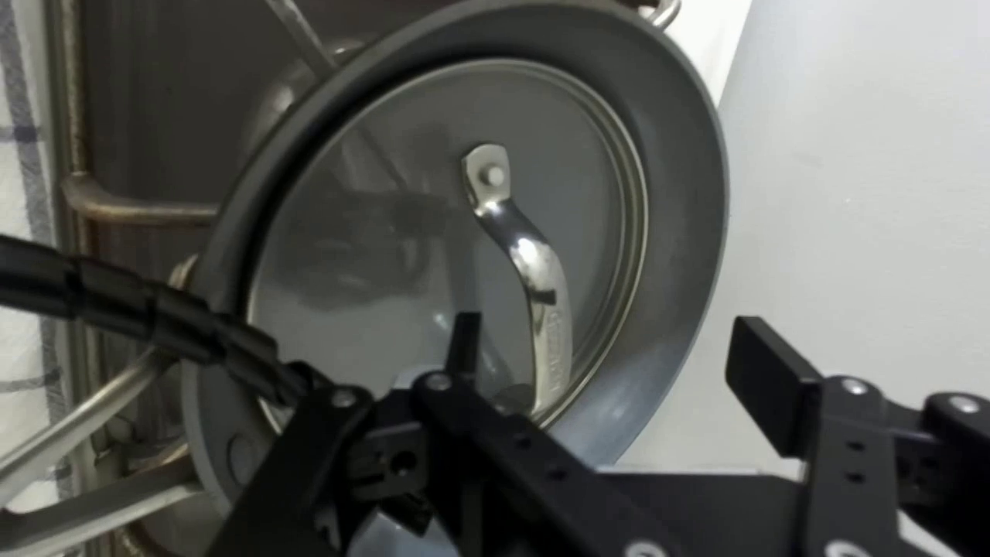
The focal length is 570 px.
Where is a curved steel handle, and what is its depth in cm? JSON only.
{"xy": [542, 287], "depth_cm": 18.7}
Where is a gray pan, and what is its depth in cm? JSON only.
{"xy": [687, 185], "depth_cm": 23.2}
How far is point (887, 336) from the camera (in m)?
0.301
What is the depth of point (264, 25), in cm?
18.5
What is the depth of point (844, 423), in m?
0.099
